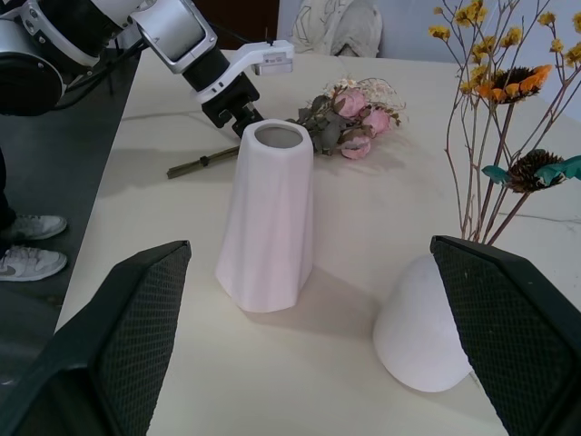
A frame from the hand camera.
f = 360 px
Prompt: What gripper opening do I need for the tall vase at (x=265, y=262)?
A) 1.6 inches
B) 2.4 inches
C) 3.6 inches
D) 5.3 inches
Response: B

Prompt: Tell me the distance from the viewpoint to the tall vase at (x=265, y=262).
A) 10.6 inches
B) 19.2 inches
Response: A

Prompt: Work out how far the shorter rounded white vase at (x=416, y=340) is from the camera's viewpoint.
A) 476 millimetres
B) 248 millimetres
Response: B

